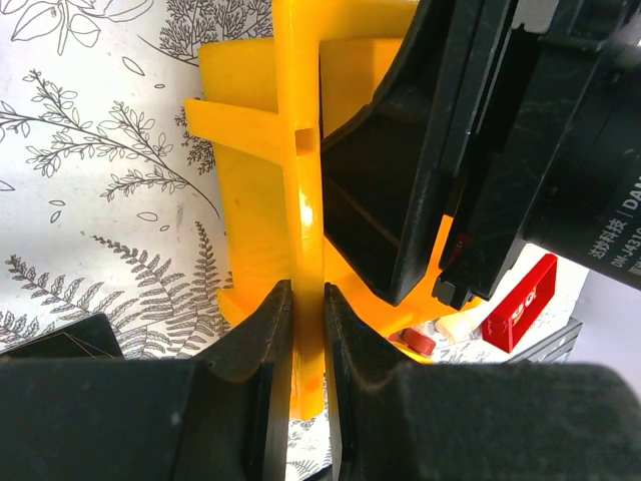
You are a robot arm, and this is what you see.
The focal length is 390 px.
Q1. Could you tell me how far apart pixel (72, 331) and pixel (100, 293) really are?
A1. 1.9 cm

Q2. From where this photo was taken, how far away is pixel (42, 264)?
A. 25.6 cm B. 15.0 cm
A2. B.

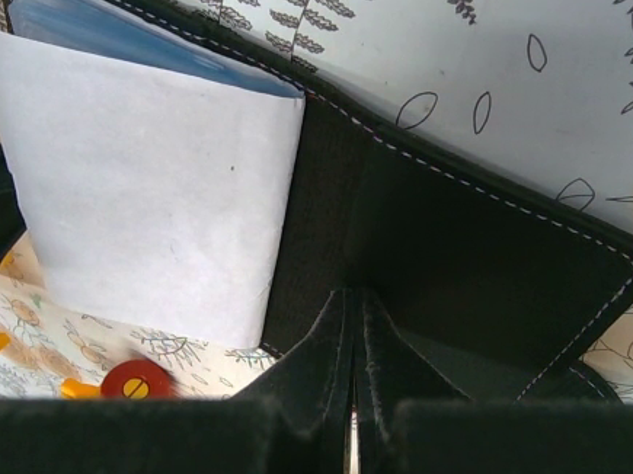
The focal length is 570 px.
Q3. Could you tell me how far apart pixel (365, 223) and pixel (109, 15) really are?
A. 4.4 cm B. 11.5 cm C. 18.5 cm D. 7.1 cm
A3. D.

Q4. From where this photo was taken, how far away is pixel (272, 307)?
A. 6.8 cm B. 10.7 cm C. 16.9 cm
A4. C.

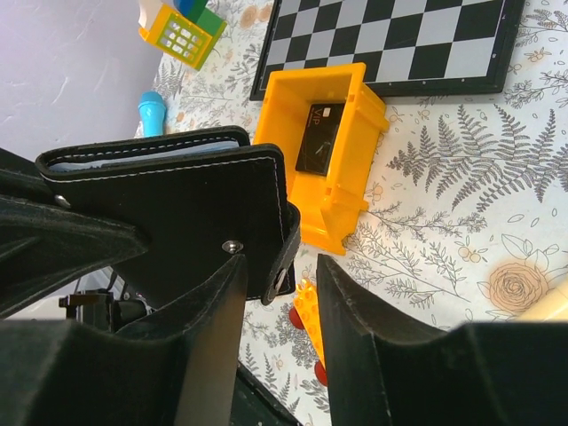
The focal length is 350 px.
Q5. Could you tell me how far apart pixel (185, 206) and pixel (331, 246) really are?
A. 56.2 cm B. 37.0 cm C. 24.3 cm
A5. C.

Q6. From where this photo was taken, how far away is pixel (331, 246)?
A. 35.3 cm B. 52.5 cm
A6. A.

